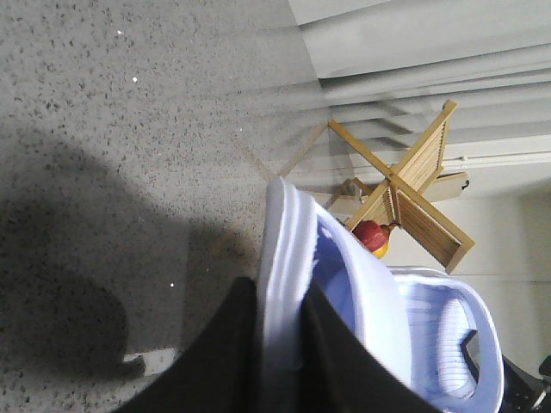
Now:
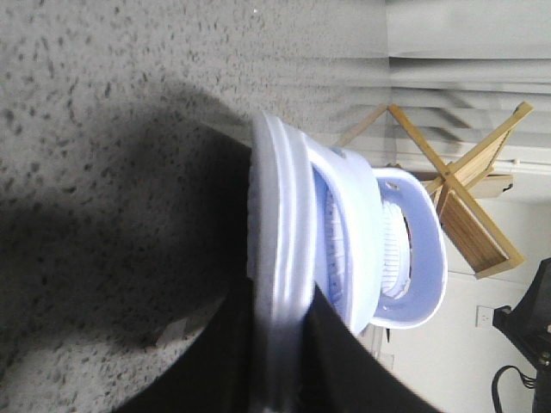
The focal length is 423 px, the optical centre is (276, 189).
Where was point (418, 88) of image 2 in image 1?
[355, 103]
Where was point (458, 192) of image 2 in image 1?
[404, 190]
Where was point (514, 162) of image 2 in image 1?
[462, 159]
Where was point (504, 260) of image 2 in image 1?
[458, 246]
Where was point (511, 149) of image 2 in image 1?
[455, 147]
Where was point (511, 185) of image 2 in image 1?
[468, 182]
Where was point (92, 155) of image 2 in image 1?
out of view
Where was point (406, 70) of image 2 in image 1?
[339, 88]
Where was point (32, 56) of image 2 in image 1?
out of view
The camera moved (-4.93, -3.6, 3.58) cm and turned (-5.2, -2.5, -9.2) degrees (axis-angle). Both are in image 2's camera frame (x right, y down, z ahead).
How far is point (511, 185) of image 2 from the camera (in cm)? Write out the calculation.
In image 1: (468, 182)
Lens distortion: small
Without the rotation = (468, 182) rotated by (5.2, 2.5, 9.2) degrees = (493, 176)
Parallax in x = 493 - 511 = -18 px
Pixels from centre = 493 - 276 = 217 px
Depth = (focal length * move right - pixels from centre * move ahead) / parallax = (423 * (-4.93) - 217 * 3.58) / (-18) = (-2085.39 - 776.86) / (-18) = -2862.25 / (-18) = 159.0 cm
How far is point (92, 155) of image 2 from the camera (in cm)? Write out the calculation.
In image 1: out of view, so can't triangulate
Estimated depth ~ 11.8 cm
